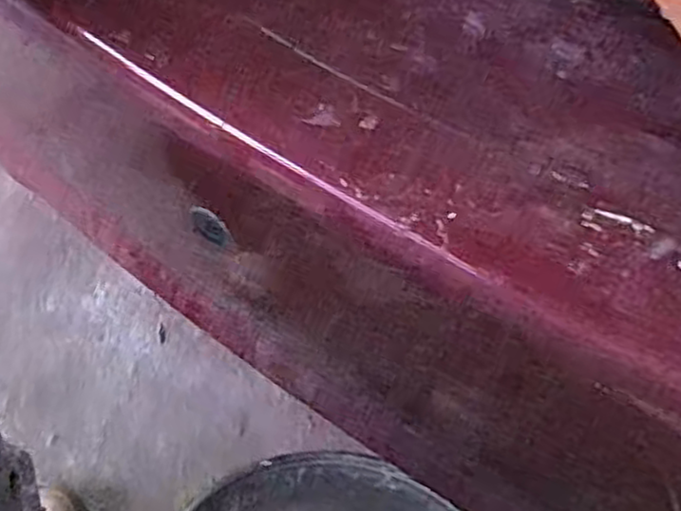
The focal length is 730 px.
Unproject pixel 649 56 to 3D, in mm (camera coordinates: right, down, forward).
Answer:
(105, -70, 291)

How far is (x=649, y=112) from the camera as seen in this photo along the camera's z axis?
284 millimetres

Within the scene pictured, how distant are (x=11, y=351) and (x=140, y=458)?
0.226 metres

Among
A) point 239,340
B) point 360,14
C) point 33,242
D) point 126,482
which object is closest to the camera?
point 360,14

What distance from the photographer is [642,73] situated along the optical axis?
0.949ft

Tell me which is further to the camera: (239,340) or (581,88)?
(239,340)

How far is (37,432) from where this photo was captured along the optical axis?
2.781 feet

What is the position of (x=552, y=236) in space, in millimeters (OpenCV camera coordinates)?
(69, -6, 273)

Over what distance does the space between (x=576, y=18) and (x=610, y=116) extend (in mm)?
42

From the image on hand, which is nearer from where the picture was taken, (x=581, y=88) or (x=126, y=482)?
(x=581, y=88)

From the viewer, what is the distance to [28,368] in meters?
0.887

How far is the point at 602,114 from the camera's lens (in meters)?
0.286

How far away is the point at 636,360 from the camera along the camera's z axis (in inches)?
10.52

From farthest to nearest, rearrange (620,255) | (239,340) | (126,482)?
(126,482), (239,340), (620,255)

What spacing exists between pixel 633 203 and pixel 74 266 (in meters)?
0.827

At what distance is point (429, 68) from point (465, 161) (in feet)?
0.135

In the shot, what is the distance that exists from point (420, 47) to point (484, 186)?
0.062 m

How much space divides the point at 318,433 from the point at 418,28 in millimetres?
649

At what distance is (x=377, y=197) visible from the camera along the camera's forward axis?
27.9cm

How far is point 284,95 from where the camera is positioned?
29.1 centimetres

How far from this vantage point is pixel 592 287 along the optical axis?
0.270 meters

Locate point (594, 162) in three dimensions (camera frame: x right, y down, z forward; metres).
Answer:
(0.084, -0.032, 0.279)
